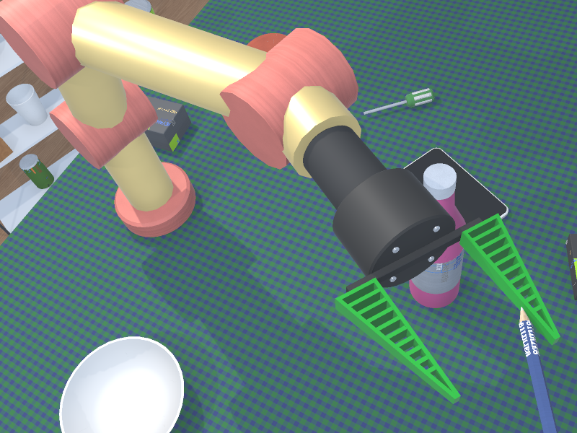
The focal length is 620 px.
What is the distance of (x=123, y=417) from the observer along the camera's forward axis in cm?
74.6

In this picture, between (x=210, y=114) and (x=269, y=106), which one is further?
(x=210, y=114)

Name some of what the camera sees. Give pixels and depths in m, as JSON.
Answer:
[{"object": "screwdriver", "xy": [411, 99], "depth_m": 0.917}, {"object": "bowl", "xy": [123, 390], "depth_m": 0.765}]

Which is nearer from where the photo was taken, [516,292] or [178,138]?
[516,292]

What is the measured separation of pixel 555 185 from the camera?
820 millimetres

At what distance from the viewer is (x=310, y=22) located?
1.072m

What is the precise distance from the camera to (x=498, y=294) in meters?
0.753

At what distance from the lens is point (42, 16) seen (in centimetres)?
53.5

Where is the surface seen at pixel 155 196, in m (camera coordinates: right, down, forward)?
(-0.181, -0.027, 0.848)

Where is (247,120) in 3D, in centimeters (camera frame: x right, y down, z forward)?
(-3.5, -8.2, 53.3)

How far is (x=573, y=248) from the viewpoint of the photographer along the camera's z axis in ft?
2.431

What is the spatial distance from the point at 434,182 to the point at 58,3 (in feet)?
1.212

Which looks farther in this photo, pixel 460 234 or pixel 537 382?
pixel 460 234

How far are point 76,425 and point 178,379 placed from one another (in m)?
0.130

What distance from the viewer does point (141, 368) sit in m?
0.772

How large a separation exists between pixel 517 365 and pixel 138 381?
449 mm

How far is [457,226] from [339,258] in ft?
0.712

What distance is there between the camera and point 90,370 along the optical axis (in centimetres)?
76.2
